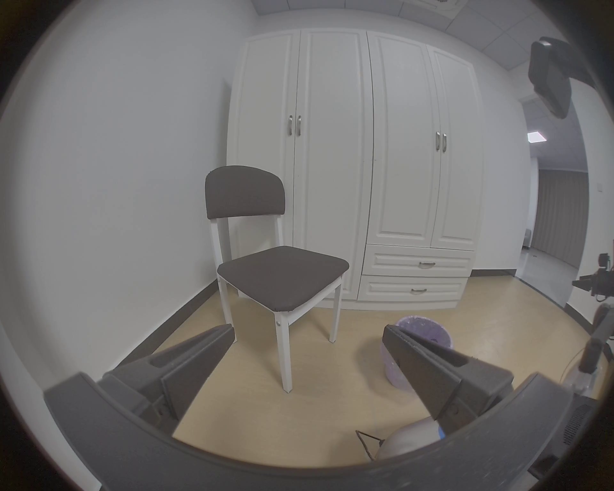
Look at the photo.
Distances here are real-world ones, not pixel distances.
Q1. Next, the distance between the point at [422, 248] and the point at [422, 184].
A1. 35.5 cm

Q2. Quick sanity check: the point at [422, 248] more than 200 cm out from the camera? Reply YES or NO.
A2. NO

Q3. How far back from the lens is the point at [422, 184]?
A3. 74.3 cm

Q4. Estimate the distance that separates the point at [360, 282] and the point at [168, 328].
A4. 111.3 cm

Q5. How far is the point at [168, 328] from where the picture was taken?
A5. 66.5 cm

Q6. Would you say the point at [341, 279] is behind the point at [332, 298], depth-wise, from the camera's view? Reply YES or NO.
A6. NO

